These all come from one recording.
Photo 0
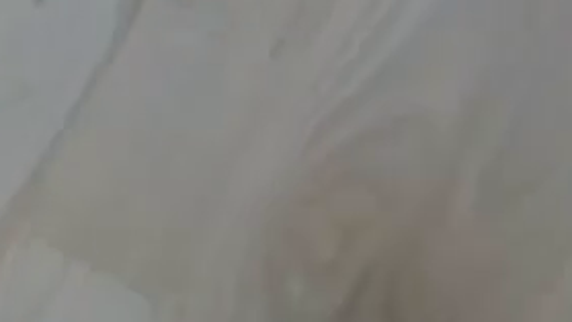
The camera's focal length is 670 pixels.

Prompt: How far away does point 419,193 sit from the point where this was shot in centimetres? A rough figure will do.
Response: Around 19 cm

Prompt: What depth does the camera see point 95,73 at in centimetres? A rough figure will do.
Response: Around 20 cm

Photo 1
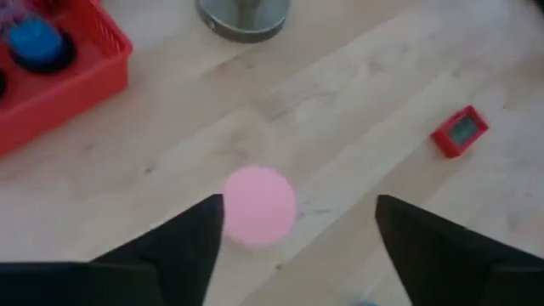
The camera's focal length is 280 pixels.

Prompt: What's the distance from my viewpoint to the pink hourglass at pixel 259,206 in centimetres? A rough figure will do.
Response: Around 15 cm

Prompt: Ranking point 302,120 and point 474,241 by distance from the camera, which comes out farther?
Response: Point 302,120

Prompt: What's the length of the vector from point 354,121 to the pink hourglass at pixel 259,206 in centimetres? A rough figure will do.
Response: Around 18 cm

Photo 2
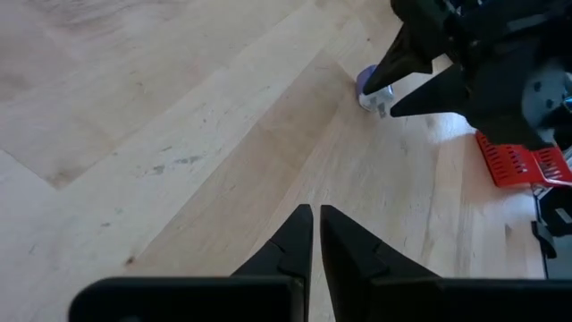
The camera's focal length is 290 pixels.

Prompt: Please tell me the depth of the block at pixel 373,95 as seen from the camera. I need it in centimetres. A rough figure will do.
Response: Around 28 cm

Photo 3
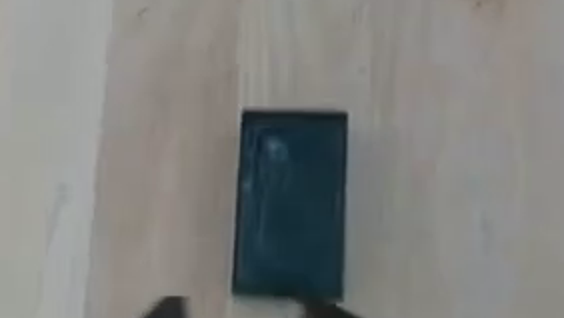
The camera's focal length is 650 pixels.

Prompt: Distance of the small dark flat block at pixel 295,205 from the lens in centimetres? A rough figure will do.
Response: Around 20 cm

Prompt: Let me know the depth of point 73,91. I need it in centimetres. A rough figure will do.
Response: Around 22 cm

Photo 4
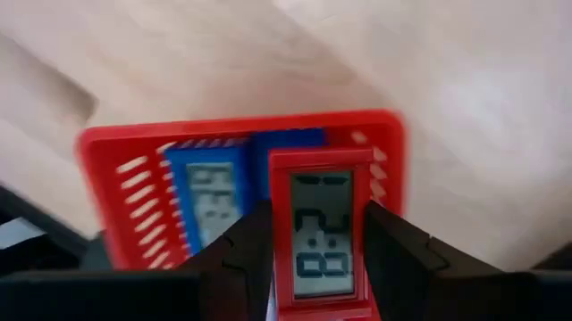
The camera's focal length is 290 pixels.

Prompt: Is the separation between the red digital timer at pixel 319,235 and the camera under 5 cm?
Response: No

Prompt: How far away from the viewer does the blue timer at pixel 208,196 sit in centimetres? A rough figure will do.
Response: Around 12 cm

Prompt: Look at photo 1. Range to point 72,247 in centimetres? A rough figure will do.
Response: Around 21 cm

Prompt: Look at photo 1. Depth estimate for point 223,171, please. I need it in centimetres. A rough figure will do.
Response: Around 25 cm

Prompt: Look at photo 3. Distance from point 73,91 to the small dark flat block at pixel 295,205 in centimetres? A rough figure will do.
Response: Around 9 cm

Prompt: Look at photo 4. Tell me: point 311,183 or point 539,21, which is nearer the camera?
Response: Point 311,183

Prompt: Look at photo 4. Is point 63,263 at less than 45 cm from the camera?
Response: Yes

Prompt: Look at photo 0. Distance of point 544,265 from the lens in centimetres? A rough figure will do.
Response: Around 19 cm

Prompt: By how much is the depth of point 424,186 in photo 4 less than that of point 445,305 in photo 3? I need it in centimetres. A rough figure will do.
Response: 5 cm

